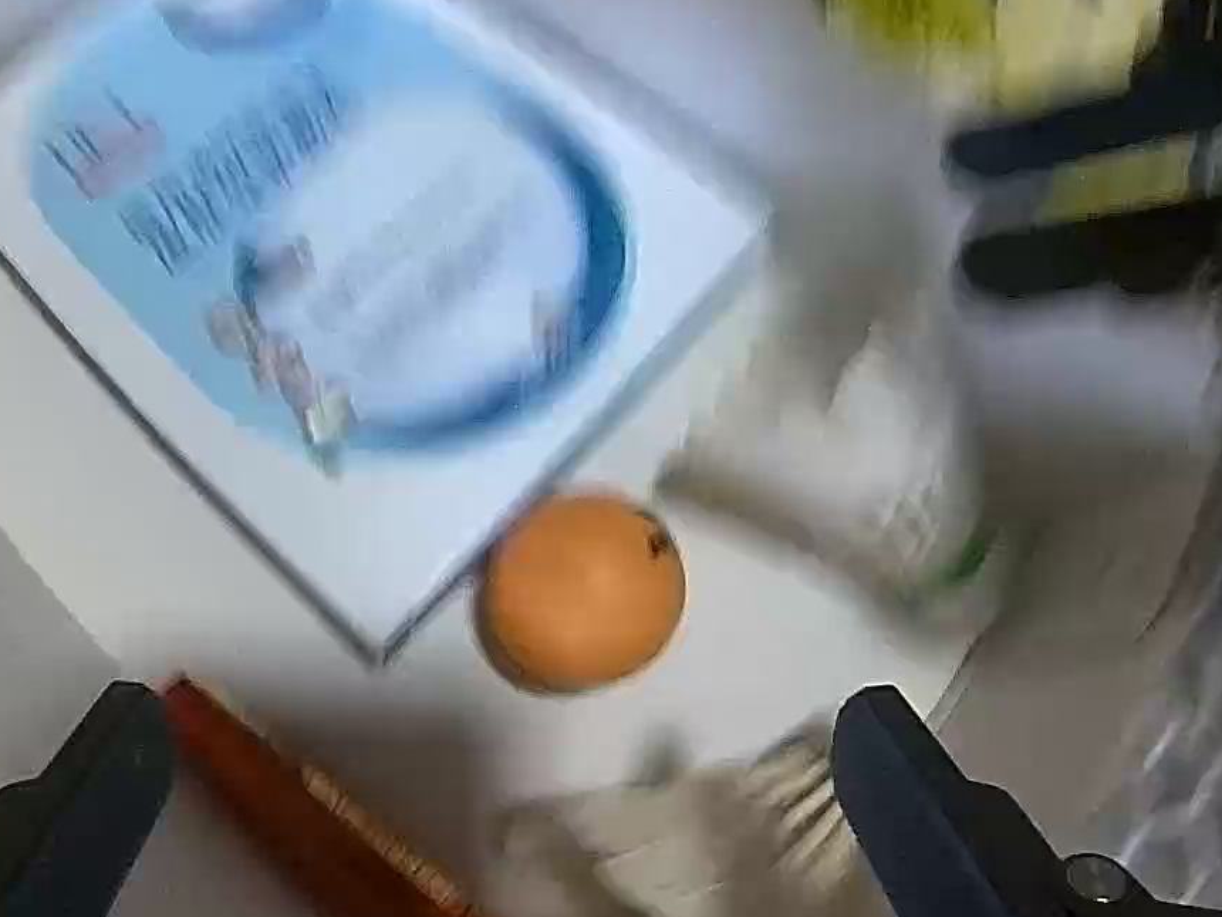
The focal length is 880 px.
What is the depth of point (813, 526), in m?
0.205
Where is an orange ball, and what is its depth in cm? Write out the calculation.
Pixel: (581, 594)
Endpoints: (507, 669), (657, 519)
Size in the image = sqrt((657 - 507)**2 + (669 - 519)**2) = 212 px
Actual size ~ 4.7 cm
Distance = focal length * actual size / size in the image = 880 * 4.7 / 212 = 19.5 cm
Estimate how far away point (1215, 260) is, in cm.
9.4
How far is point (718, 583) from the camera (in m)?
0.201
